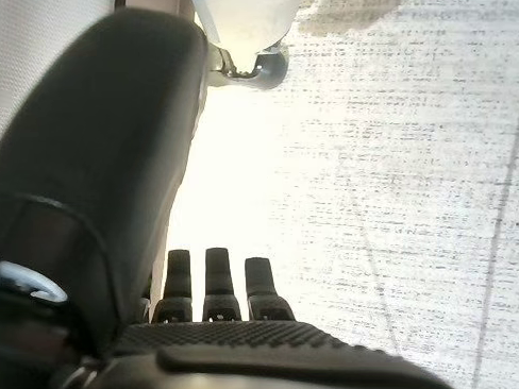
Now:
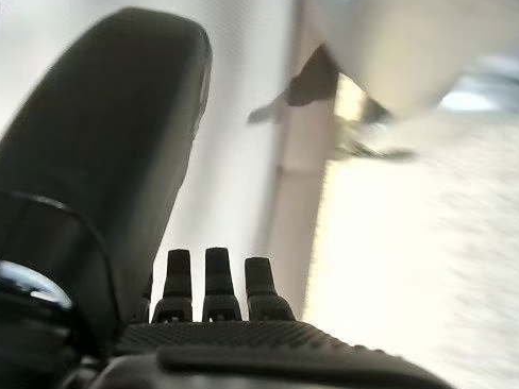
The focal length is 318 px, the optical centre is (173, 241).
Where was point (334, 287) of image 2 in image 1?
[224, 219]
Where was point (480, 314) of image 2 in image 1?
[342, 236]
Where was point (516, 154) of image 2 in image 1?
[378, 86]
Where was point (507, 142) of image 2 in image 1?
[371, 75]
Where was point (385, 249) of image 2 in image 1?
[267, 180]
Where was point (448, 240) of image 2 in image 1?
[318, 170]
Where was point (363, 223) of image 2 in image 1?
[249, 155]
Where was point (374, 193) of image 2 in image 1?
[259, 125]
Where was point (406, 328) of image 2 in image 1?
[283, 253]
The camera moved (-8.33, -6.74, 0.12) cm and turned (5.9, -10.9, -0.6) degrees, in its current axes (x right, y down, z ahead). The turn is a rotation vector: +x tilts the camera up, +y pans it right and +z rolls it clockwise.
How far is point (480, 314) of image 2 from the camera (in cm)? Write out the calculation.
Match in image 1: (342, 236)
Lens distortion: small
With the camera's turn undone = (342, 236) rotated by (-5.9, 10.9, 0.6) degrees = (430, 273)
Shift in x = 430 - 480 = -50 px
Pixels from centre = 430 - 173 = 257 px
Depth = (focal length * move right - pixels from centre * move ahead) / shift = (318 * (-8.33) - 257 * 0.12) / (-50) = (-2648.94 - 30.84) / (-50) = -2679.78 / (-50) = 53.6 cm
